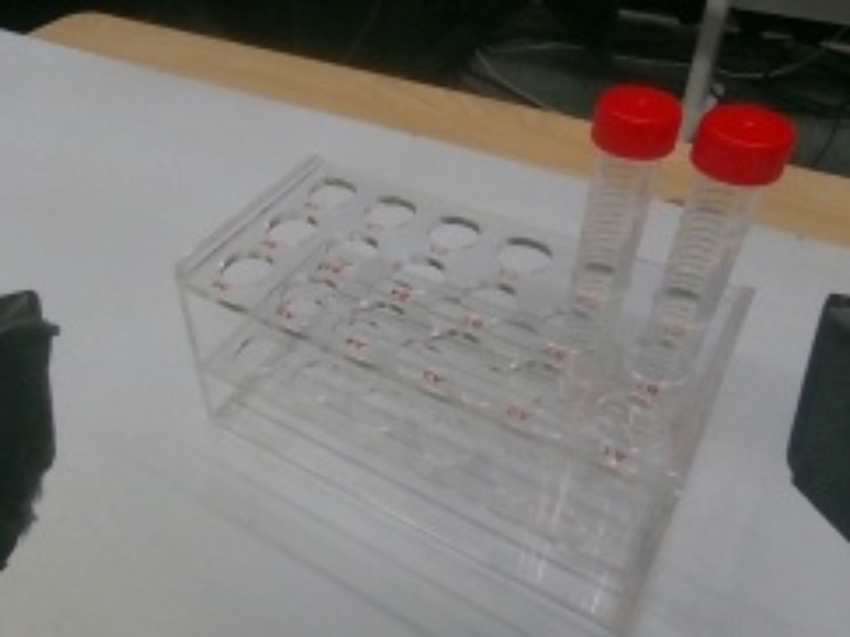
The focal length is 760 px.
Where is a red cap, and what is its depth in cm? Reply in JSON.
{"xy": [746, 134], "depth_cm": 17.5}
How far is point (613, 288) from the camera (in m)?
0.212
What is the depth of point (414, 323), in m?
0.218
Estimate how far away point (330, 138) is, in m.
0.440
